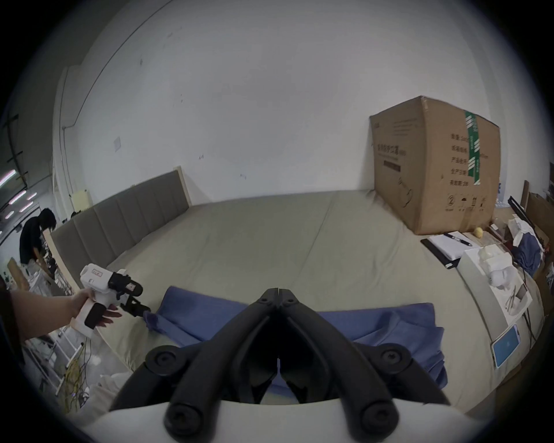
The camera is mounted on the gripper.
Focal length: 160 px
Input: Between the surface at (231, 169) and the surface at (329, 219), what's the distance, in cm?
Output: Roughly 83.5 centimetres.
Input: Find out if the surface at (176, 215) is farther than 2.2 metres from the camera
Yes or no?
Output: no
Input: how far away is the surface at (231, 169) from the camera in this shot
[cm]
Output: Looks like 116.5 centimetres.
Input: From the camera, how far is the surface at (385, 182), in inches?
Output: Somewhere near 29.9 inches.
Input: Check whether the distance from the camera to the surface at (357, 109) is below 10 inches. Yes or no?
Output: no
